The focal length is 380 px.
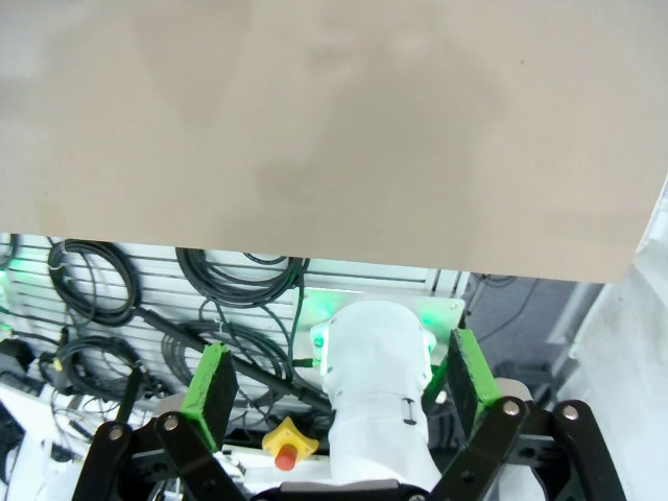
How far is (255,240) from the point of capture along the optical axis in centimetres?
31.4

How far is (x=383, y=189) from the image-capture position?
28.3 cm

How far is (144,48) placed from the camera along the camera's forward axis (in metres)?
0.22

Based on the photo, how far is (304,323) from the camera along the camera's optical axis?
1.793 feet

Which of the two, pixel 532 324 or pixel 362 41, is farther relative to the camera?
pixel 532 324

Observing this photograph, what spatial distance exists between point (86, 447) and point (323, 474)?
65.0cm

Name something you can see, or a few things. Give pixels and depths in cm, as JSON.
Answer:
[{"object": "red button", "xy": [284, 455], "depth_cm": 61.6}]

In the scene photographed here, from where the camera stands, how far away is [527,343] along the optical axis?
164.5cm

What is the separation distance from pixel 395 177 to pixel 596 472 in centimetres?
24.1

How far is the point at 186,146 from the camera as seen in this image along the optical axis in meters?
0.27

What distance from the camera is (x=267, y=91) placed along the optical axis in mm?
244

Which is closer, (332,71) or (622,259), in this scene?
(332,71)

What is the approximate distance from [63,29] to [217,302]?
41.2 cm

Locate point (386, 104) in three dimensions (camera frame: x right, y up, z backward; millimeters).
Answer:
(36, 107, -246)

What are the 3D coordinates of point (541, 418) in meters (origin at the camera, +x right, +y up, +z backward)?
(0.058, -0.044, -0.089)

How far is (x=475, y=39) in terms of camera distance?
0.21 m

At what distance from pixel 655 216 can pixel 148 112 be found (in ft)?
5.19

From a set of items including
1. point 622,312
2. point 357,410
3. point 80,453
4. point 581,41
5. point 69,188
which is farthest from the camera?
point 622,312
